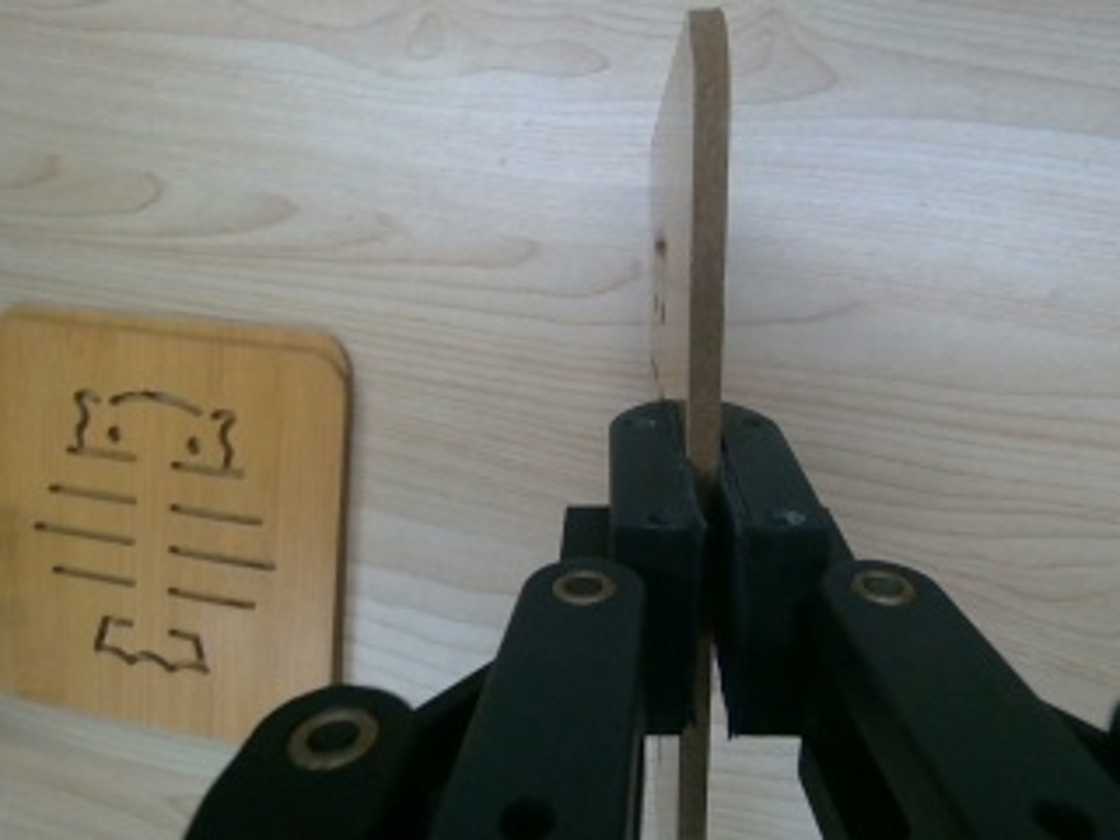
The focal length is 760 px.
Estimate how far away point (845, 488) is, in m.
0.228
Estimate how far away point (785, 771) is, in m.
0.241
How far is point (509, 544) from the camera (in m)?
0.249
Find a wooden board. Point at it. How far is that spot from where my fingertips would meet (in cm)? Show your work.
Where the fingertips would meet: pixel (685, 463), depth ≈ 11.2 cm
Wooden board: pixel (169, 421), depth ≈ 25.6 cm
Ahead = object depth − fingertip depth = 25.6 − 11.2 = 14.4 cm
Right of the fingertips ≈ -16.3 cm
Down from the fingertips ≈ -0.6 cm
Total distance = √(ahead² + right² + down²) = √(14.4² + (-16.3)² + (-0.6)²) = 21.8 cm
